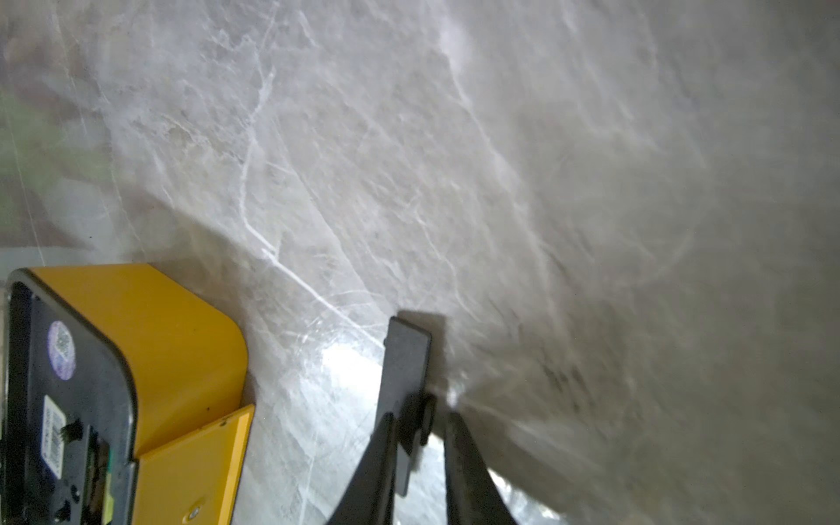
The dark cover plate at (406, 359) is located 2.1 cm from the end effector's fingertips.
